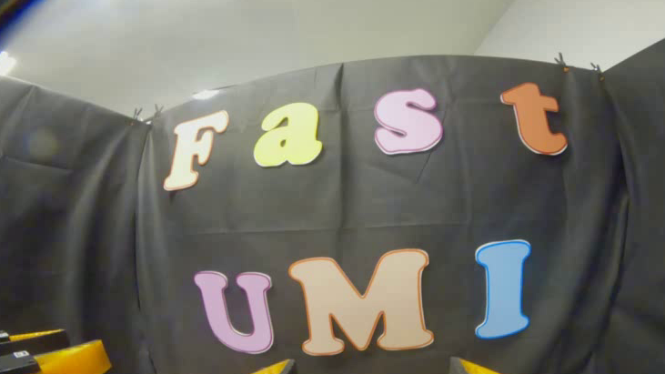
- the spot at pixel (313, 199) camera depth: 31.5 inches
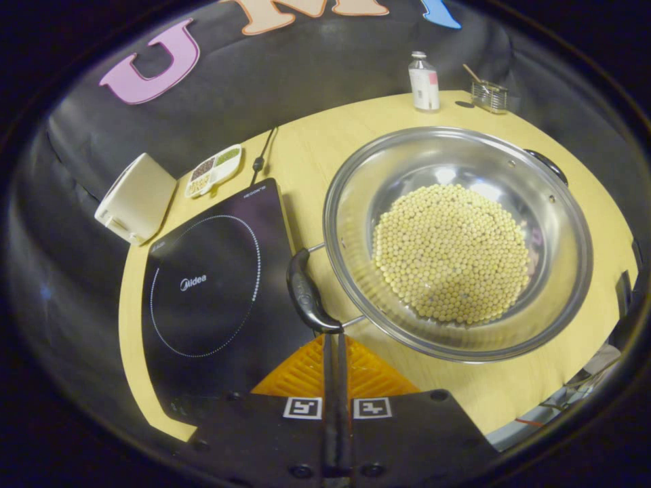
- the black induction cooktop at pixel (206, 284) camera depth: 8.8 inches
